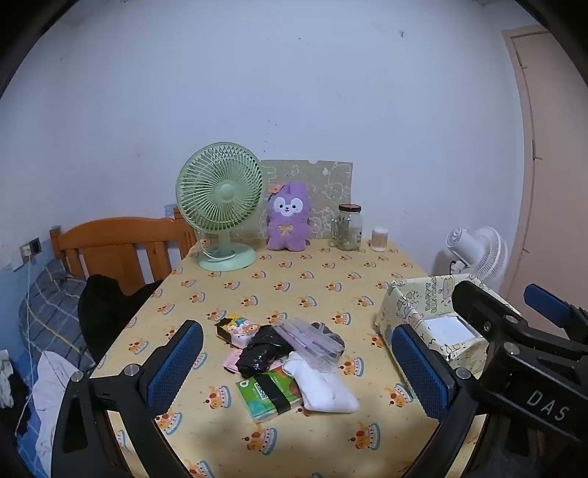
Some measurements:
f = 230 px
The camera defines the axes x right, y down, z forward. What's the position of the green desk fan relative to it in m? [-0.169, -0.155, 0.459]
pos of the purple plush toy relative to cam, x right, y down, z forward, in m [-0.024, -0.158, 0.695]
